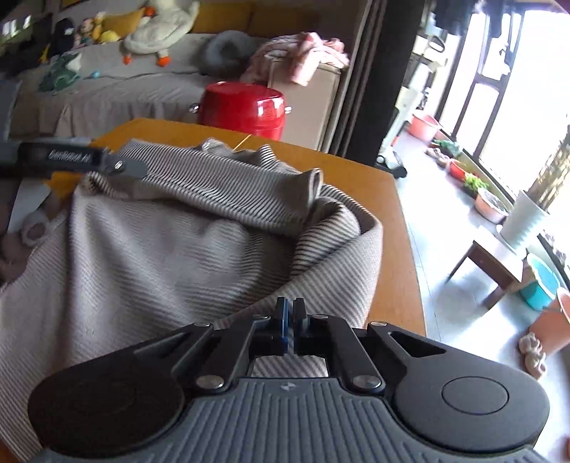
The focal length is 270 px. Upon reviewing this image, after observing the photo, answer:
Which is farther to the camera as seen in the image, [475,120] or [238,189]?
[475,120]

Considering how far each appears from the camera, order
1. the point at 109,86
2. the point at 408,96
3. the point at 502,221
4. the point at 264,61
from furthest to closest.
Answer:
the point at 502,221
the point at 408,96
the point at 109,86
the point at 264,61

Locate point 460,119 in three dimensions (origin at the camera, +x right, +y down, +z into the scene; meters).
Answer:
(2.223, -1.575, 2.638)

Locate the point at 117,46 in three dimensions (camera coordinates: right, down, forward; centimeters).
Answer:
(-118.3, -134.9, 117.0)

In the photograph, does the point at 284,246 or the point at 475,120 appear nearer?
the point at 284,246

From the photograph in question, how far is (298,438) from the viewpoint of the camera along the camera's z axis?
1.51 inches

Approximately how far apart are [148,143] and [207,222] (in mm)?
164

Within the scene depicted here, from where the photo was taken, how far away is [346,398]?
48 mm

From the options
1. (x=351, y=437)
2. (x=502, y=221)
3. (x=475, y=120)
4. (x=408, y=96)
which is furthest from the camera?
(x=475, y=120)

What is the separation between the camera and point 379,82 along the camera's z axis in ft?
3.731

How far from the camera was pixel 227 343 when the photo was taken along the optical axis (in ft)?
0.252

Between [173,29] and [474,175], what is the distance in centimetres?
289.4

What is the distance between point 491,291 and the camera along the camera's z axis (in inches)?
43.04

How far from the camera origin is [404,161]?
213.4 cm

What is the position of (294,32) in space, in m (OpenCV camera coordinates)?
(0.039, -1.269, 1.248)

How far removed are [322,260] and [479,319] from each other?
3.903ft

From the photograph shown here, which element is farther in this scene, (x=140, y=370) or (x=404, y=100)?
(x=404, y=100)

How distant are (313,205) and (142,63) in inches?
70.08

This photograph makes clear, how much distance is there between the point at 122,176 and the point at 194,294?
0.125 meters

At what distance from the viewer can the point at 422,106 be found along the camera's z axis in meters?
3.247

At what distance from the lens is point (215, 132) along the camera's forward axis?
1.444ft

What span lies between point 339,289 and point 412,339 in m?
0.102

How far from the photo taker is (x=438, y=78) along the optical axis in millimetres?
2929
